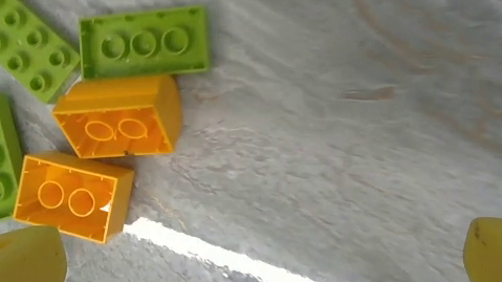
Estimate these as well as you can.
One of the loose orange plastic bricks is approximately 3.7cm in width.
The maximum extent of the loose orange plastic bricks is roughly 5.6cm.
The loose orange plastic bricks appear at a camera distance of 18.5cm.
